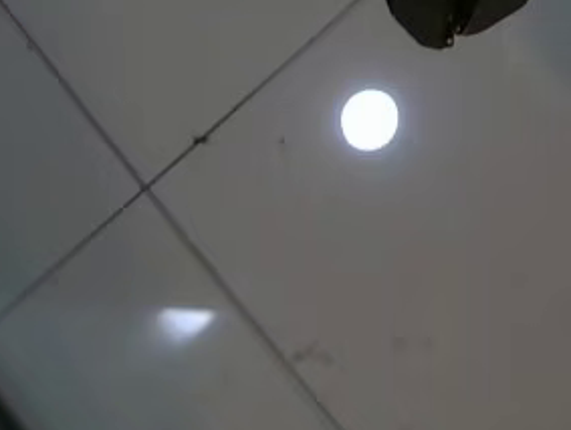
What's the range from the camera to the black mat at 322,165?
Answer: no black mat in this image
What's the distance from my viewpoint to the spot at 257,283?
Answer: 654 millimetres
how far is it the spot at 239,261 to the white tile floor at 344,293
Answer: 89 millimetres
